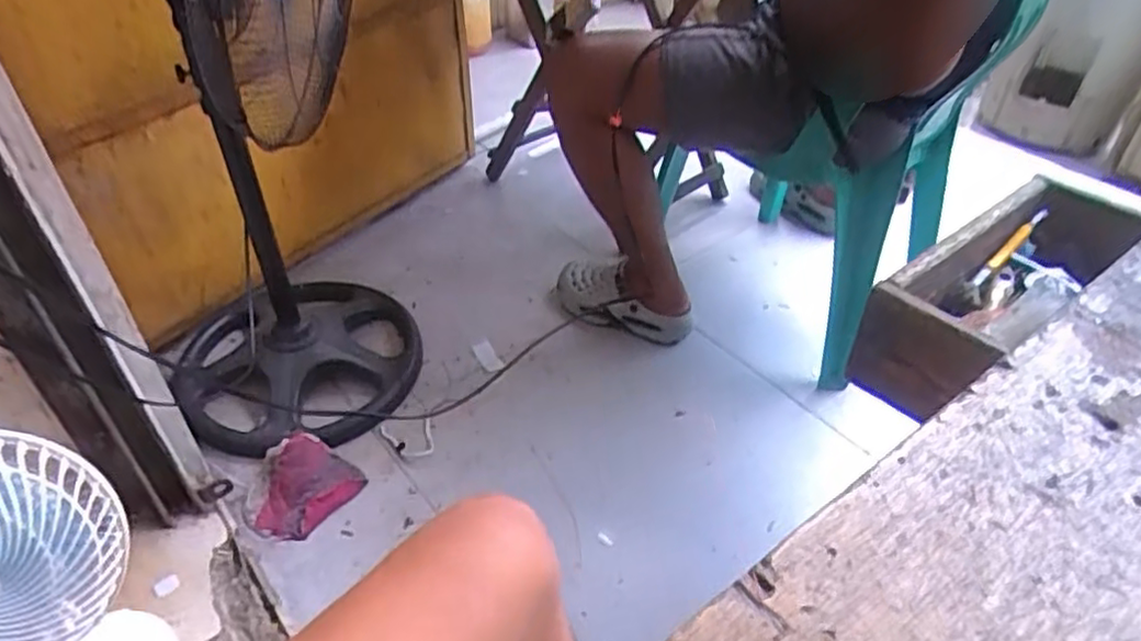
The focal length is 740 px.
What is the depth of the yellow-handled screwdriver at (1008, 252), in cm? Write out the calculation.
Edge pixels: (1045, 210), (974, 285)
True size across the line of sight ≈ 11.3 cm
Size in pixels = √((1045 - 974)² + (285 - 210)²) = 103 px
Depth = focal length · true size / size in pixels = 740 · 11.3 / 103 = 81.2 cm
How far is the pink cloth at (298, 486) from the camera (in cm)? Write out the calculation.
Edge pixels: (249, 527), (337, 453)
True size across the line of sight ≈ 17.3 cm
Size in pixels = √((337 - 249)² + (527 - 453)²) = 115 px
Depth = focal length · true size / size in pixels = 740 · 17.3 / 115 = 111.3 cm
